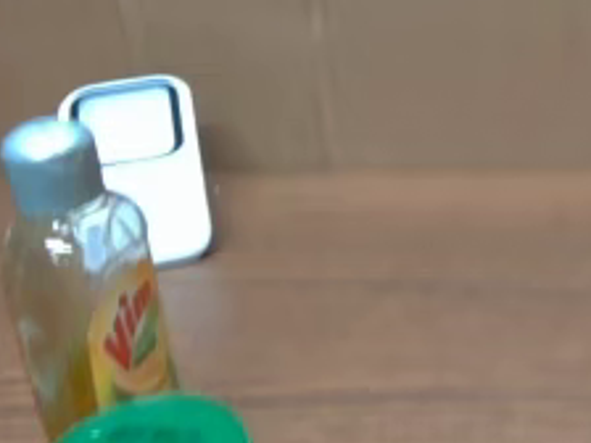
Query: What depth would a depth sensor at the camera report for the point at [523, 249]?
a. 0.510m b. 0.918m
Result: a
Query: Can you tell me whether the point at [156, 381] or the point at [523, 119] is closer to the camera?
a. the point at [523, 119] b. the point at [156, 381]
Result: b
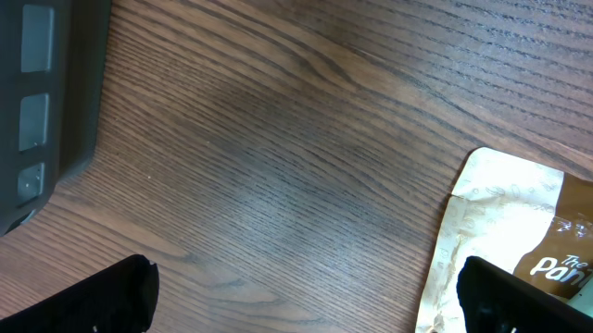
Query: What depth would a depth sensor at the camera report for the point at [284, 19]?
a. 0.145m b. 0.074m
Result: a
Query: Can you tell me whether the point at [168, 21] or the point at [487, 297] is closer to the camera?
a. the point at [487, 297] b. the point at [168, 21]
Result: a
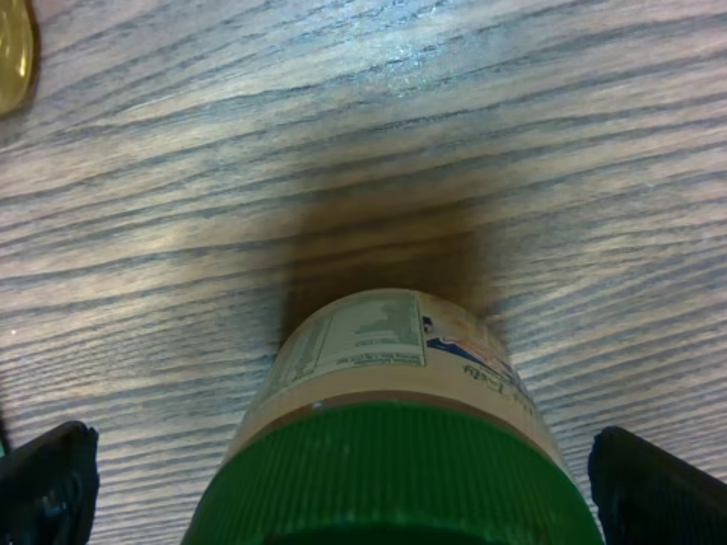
Query: What depth would a depth sensor at the camera report for the point at [465, 483]?
a. 0.029m b. 0.062m
Result: b
